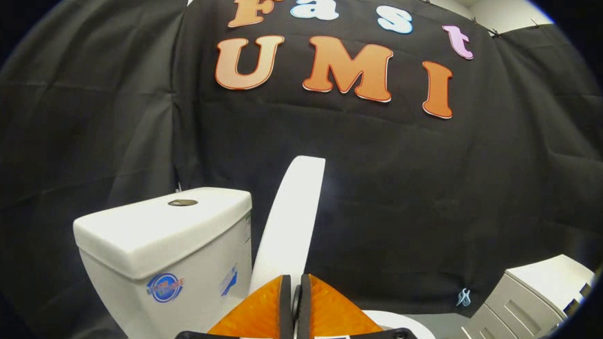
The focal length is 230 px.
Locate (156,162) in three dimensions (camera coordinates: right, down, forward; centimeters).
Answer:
(-70.2, -5.4, 93.4)

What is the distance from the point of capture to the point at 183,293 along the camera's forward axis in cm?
21.7

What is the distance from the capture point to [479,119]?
878 mm

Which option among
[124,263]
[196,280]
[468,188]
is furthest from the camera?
[468,188]

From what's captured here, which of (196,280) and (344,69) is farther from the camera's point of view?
(344,69)

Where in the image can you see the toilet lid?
(292, 220)

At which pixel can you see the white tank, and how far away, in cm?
[172, 240], 21.0 cm

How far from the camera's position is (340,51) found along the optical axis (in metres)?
0.943

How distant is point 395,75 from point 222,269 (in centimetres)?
109.5

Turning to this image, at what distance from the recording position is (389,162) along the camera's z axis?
946mm

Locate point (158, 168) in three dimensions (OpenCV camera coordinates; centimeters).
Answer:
(-69.4, -1.9, 94.1)

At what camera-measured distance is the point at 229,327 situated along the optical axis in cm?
7.3

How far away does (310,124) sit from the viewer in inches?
38.55

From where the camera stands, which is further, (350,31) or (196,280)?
(350,31)

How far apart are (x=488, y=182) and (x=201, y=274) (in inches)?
50.61

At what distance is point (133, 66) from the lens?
745mm

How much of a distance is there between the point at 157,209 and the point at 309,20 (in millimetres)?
1214

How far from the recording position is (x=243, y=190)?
3.430ft

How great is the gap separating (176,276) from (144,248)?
70 millimetres
